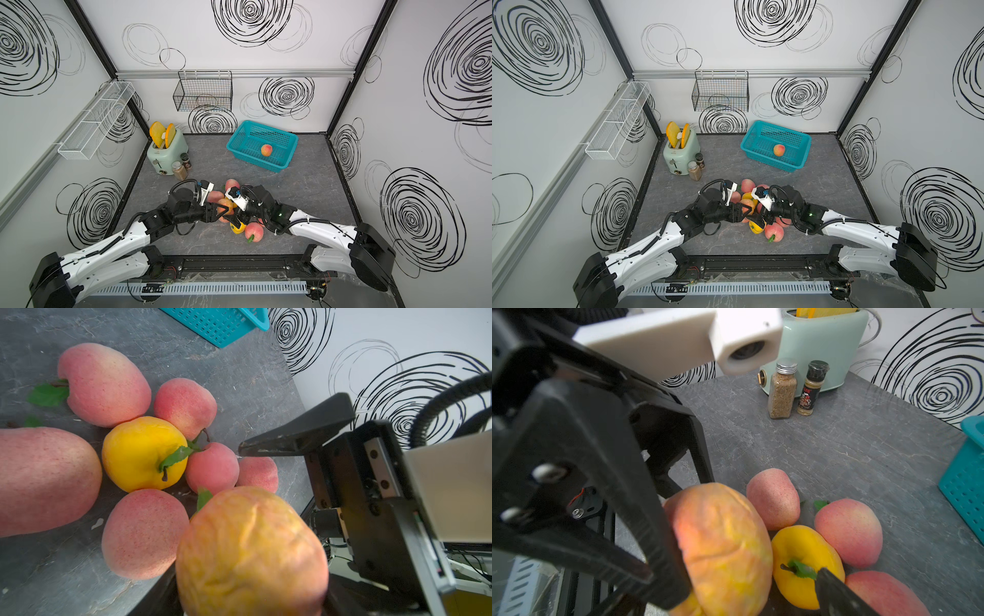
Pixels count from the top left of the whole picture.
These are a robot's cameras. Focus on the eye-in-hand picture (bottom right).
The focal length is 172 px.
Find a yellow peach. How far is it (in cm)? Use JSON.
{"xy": [803, 556], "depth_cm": 17.6}
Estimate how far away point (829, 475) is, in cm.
31.7
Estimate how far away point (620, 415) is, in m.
0.061
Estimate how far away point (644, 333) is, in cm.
7.8
